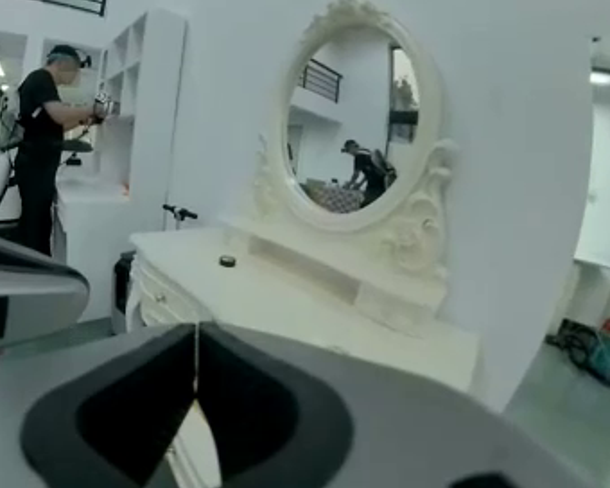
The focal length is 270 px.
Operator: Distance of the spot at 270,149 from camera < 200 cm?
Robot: yes
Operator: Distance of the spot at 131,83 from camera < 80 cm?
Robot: no
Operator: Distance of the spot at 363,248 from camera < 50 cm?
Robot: no
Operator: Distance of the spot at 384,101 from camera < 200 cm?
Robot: yes
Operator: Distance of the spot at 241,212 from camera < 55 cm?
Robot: no
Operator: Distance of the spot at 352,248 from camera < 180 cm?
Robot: yes
